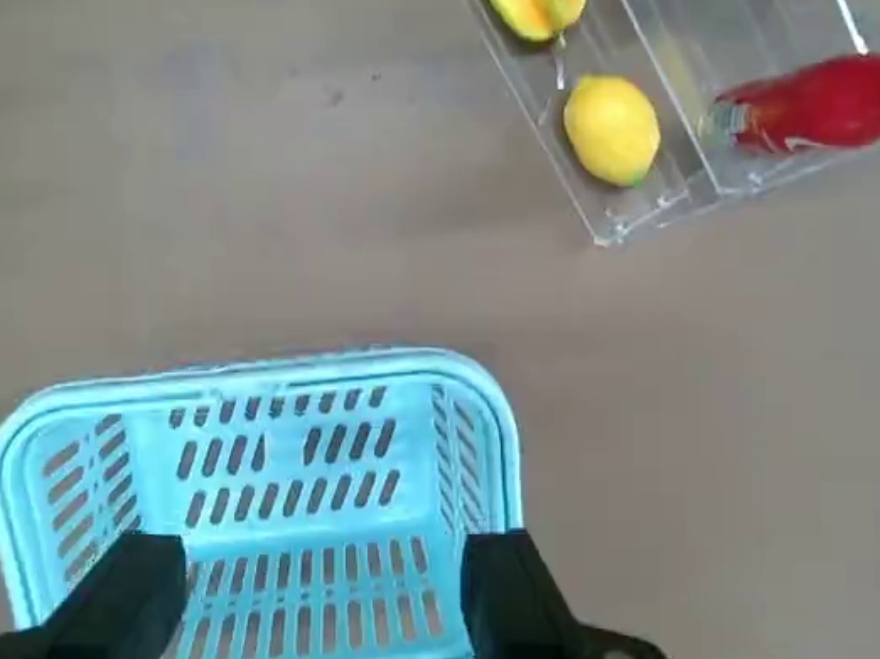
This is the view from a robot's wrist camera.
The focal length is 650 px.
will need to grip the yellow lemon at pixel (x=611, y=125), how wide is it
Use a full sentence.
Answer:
The breadth of the yellow lemon at pixel (x=611, y=125) is about 7.5 centimeters.
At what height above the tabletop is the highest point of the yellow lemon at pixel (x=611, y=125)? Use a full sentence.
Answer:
Measured up from the tabletop, the highest point of the yellow lemon at pixel (x=611, y=125) is at 5.8 centimeters.
